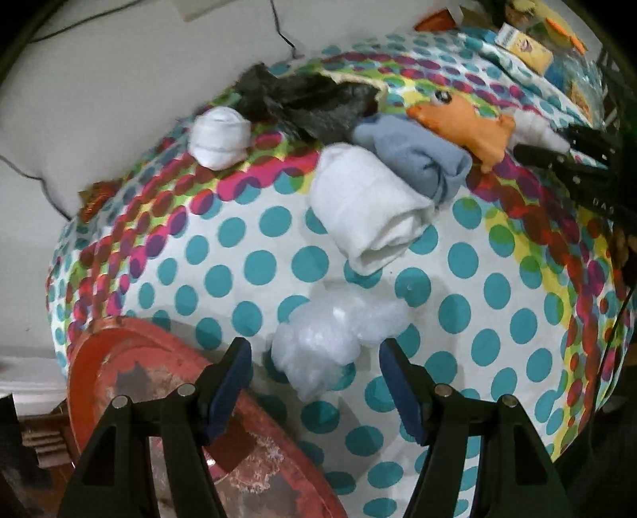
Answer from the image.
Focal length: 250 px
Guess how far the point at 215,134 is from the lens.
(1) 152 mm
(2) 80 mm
1
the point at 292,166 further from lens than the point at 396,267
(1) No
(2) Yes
2
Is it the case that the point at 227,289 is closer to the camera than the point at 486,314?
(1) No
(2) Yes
1
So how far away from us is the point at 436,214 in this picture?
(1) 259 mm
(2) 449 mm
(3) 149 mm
3
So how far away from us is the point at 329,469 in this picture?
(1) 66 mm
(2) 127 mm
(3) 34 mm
2
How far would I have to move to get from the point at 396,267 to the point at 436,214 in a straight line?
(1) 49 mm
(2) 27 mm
1
